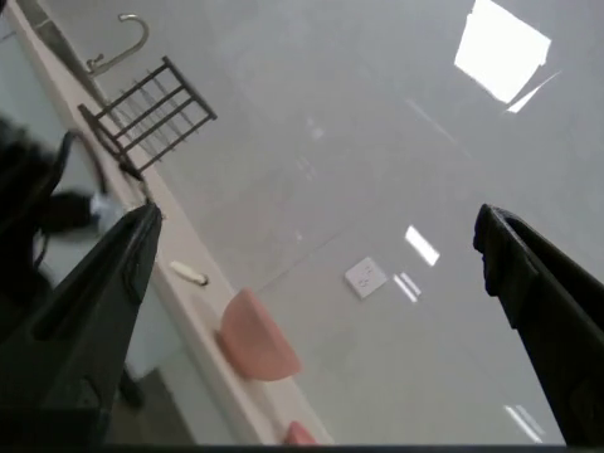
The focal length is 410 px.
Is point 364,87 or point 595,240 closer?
point 595,240

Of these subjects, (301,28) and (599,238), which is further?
(301,28)

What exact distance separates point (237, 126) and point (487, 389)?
109.1cm

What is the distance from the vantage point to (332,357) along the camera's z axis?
1064 mm

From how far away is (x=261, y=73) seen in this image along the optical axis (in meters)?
1.500

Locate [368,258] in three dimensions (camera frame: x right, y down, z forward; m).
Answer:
(0.183, 0.091, 1.157)

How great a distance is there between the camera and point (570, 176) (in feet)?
3.856

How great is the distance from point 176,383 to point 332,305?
66.1 cm

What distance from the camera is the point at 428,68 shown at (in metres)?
1.389

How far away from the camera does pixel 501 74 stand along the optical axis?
4.388 ft

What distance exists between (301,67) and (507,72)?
2.270ft

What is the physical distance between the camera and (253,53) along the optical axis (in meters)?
1.545

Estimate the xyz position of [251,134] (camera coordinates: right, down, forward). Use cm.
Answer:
(-17.8, -31.7, 140.2)

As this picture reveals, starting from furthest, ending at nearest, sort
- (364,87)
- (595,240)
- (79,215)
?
(364,87)
(595,240)
(79,215)

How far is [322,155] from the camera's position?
1.319 meters

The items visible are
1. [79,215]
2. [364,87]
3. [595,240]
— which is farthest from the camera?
[364,87]

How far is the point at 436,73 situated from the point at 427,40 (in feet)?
0.499

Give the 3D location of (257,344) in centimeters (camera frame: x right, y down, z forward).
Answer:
(-6.0, 15.7, 54.1)

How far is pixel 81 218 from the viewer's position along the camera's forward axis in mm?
247

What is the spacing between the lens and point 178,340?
0.523m

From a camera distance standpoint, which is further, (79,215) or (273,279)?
(273,279)

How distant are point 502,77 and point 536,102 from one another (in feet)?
0.446

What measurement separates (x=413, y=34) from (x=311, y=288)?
0.986 metres
